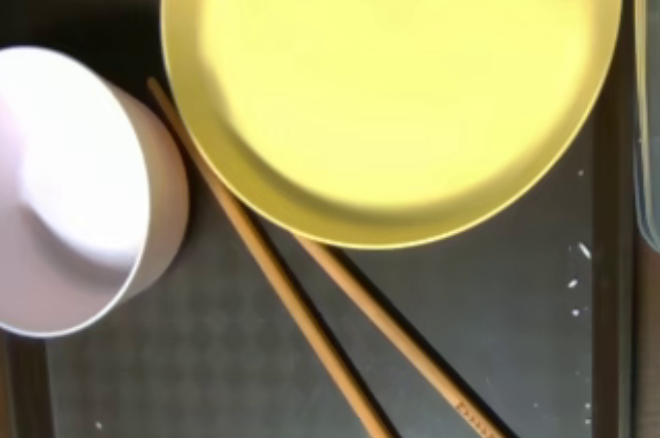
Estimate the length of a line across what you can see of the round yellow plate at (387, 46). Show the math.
Physical span: about 17.7 cm
Edge pixels: (172, 84), (601, 84)
Span in the image = 601 - 172 = 429 px
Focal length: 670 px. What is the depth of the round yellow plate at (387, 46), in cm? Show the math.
Depth = focal length * physical span / span in the image = 670 * 17.7 / 429 = 27.6 cm
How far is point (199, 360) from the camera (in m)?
0.32
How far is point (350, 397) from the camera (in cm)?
29.6
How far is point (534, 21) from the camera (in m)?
0.25
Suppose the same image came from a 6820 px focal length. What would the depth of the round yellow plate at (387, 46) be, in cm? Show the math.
Depth = focal length * physical span / span in the image = 6820 * 17.7 / 429 = 281.4 cm
